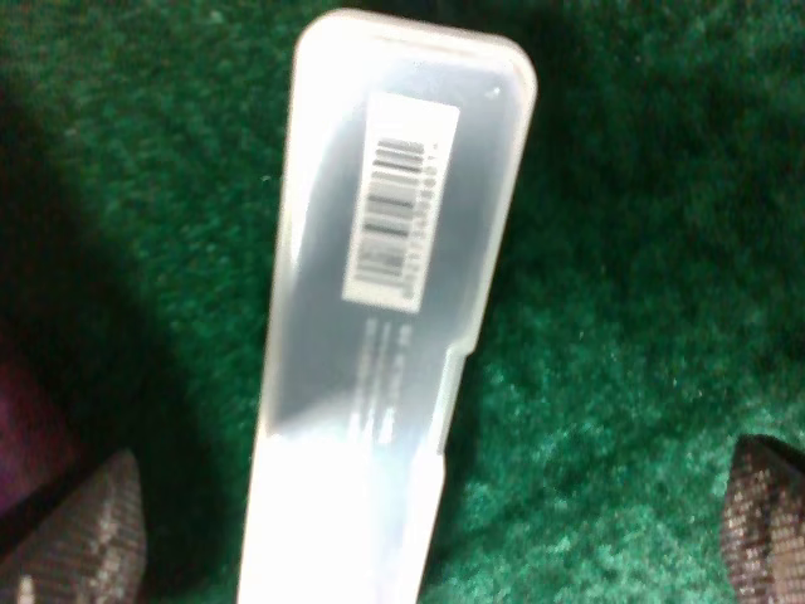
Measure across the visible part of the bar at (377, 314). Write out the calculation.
Physical size ≈ 3.6 cm
Endpoints: (271, 304), (480, 325)
Apparent size = √((480 - 271)² + (325 - 304)²) = 210 px
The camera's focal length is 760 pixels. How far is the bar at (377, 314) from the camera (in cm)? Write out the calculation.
Distance from the camera = focal length · physical size / apparent size = 760 · 3.6 / 210 = 13.0 cm
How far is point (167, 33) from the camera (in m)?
0.126
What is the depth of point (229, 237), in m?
0.140
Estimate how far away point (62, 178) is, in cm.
13.8
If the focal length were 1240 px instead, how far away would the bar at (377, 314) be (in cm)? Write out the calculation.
Distance from the camera = focal length · physical size / apparent size = 1240 · 3.6 / 210 = 21.3 cm
